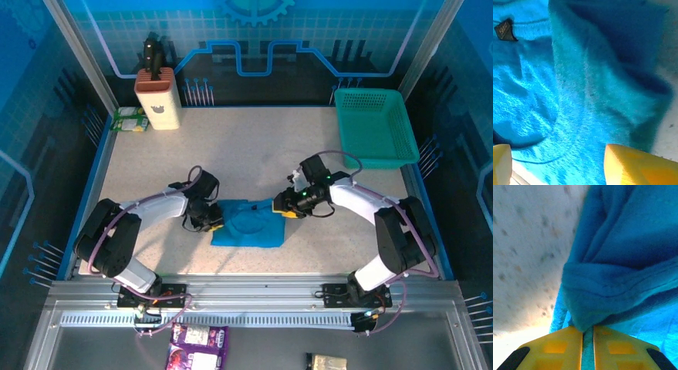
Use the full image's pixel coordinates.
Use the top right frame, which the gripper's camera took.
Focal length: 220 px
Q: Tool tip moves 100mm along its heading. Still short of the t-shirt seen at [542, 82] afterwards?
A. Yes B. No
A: B
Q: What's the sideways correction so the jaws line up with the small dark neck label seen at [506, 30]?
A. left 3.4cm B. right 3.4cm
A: A
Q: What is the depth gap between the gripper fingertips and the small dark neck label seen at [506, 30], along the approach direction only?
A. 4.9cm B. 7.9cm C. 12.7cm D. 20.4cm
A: B
